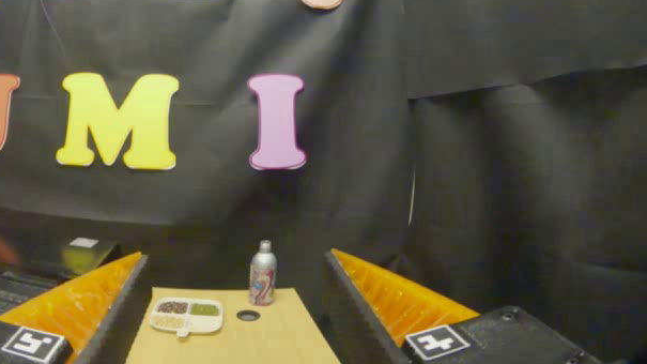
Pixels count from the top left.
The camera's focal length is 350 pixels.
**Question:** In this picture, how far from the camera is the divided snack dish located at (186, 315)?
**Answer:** 68.6 cm.

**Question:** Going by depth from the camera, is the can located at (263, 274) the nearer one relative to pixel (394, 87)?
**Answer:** Yes.

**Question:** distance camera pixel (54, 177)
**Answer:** 71.4 cm.

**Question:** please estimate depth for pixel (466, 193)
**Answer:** 79.9 cm.

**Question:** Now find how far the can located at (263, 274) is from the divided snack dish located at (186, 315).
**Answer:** 20.9 cm.

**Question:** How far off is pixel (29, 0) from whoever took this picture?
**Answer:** 57.2 cm.

